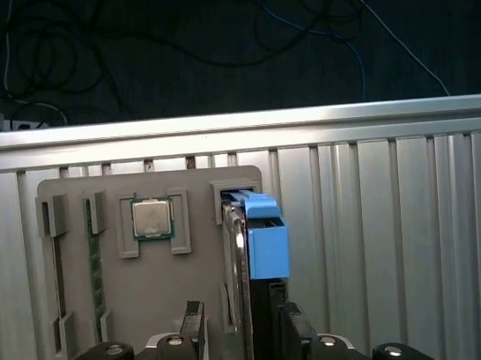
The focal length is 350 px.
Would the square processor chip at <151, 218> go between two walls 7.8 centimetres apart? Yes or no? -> yes
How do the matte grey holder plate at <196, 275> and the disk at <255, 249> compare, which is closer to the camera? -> the disk
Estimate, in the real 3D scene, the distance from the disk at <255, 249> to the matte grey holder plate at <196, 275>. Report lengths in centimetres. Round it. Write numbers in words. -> sixteen centimetres
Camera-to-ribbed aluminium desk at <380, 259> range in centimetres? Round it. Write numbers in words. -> thirty-five centimetres
